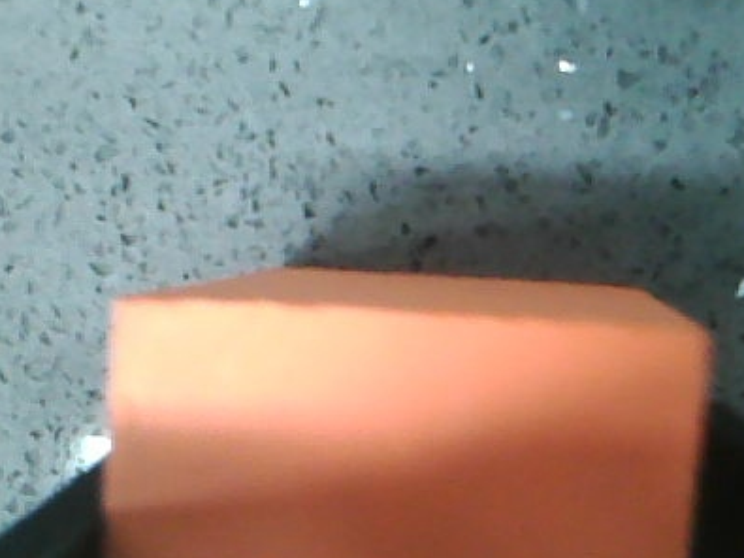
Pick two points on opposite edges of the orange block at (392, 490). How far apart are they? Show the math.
Physical size ≈ 5.7 cm
Edges: (106, 482), (692, 499)
Apparent size = √((692 - 106)² + (499 - 482)²) = 586 px
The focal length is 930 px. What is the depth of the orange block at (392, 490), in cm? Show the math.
Depth = focal length × physical size / apparent size = 930 × 5.7 / 586 = 9.0 cm
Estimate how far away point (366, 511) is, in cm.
8.9
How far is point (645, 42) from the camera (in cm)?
14.9
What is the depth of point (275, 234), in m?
0.155
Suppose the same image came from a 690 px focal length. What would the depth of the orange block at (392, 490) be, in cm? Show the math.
Depth = focal length × physical size / apparent size = 690 × 5.7 / 586 = 6.7 cm
